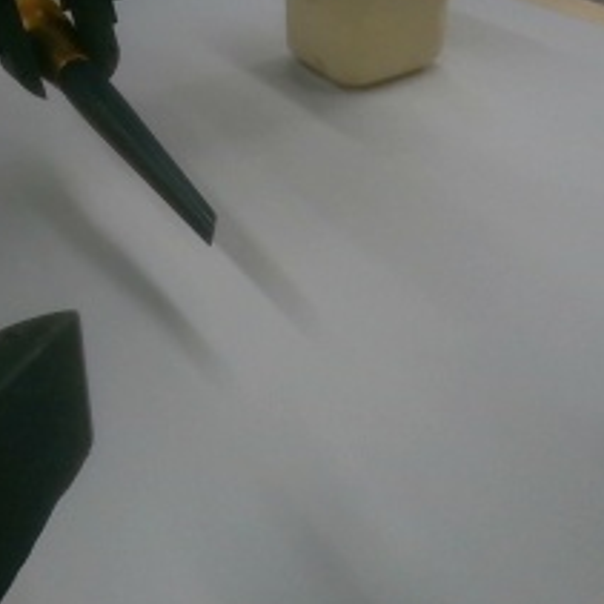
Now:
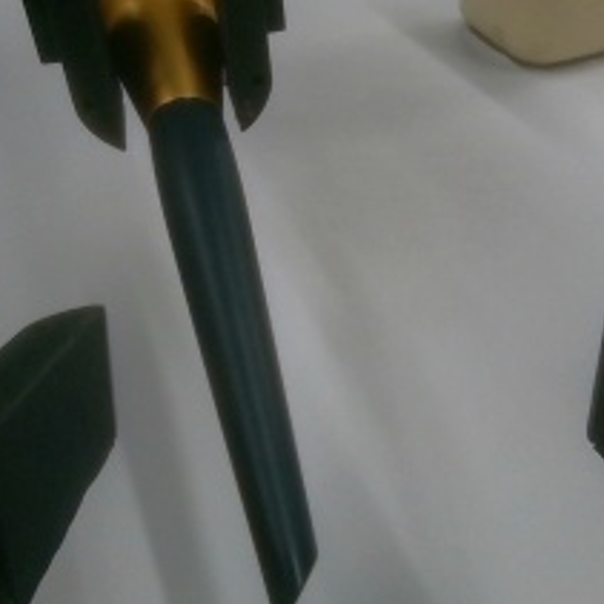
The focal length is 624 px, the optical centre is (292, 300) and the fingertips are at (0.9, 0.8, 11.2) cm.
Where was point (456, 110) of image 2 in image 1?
[296, 130]
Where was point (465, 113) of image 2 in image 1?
[304, 132]
